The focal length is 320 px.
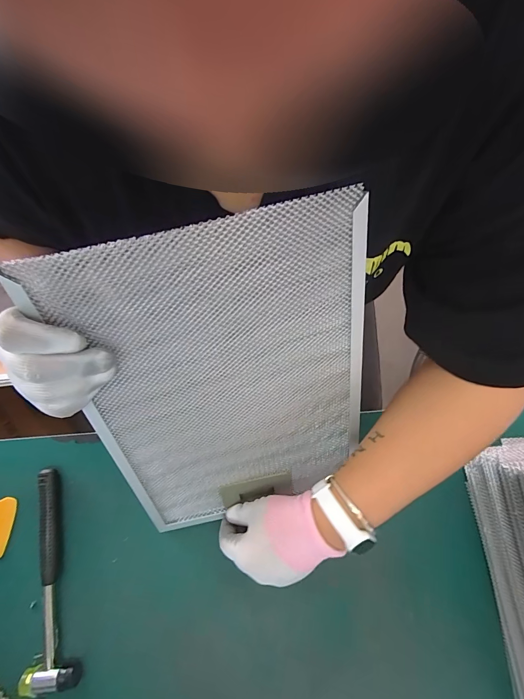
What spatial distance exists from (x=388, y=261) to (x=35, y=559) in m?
0.526

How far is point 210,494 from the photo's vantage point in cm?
37.2

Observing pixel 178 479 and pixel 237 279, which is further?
pixel 178 479

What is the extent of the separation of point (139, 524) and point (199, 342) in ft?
0.942

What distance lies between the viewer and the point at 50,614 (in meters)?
0.349

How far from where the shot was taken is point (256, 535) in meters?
0.314

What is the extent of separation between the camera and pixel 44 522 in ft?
1.221

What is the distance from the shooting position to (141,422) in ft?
0.968

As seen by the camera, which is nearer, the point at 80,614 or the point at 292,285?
the point at 292,285

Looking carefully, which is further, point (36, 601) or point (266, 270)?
point (36, 601)

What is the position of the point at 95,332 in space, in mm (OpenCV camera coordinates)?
(-127, -13, 236)

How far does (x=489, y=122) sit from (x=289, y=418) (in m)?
0.262

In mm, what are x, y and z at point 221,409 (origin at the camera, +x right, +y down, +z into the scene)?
(-41, 60, 310)

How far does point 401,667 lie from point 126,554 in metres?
0.357

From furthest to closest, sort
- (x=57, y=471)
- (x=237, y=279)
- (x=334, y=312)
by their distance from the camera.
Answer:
(x=57, y=471) > (x=334, y=312) > (x=237, y=279)

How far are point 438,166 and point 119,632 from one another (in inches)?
22.11

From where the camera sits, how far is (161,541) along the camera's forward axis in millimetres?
390

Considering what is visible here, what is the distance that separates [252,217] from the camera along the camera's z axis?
0.220 m

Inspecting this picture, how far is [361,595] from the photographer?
0.381 metres

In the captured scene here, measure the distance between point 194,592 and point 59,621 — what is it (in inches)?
6.36

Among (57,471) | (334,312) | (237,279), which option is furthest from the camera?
(57,471)

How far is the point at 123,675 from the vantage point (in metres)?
0.352

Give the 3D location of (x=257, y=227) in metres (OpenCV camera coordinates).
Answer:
(-0.004, -0.083, 0.224)
